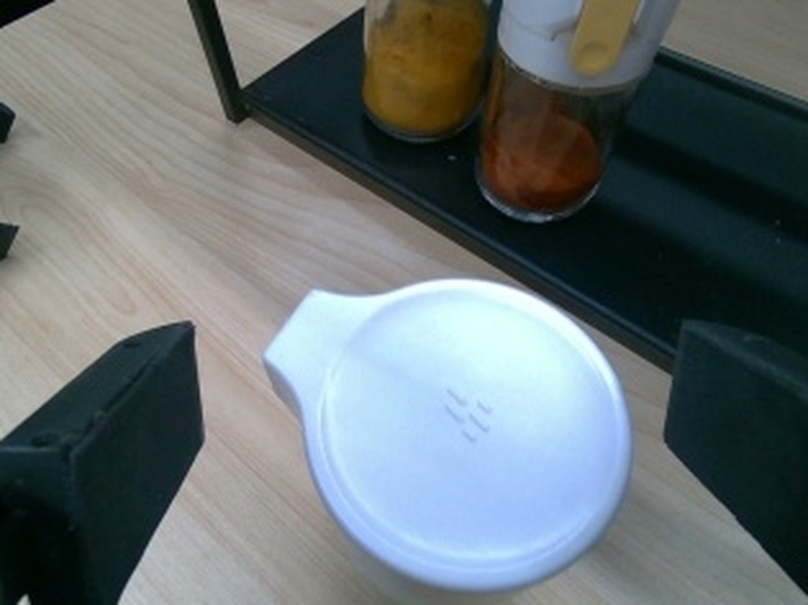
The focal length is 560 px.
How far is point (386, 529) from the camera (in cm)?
9.3
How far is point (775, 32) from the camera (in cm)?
37.8
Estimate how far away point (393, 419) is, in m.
0.101
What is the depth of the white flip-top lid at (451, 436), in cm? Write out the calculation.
Real size ≈ 5.8 cm
Edge pixels: (306, 449), (626, 422)
Size in pixels = √((626 - 306)² + (449 - 422)²) = 321 px
Distance from the camera = focal length × real size / size in pixels = 560 × 5.8 / 321 = 10.1 cm
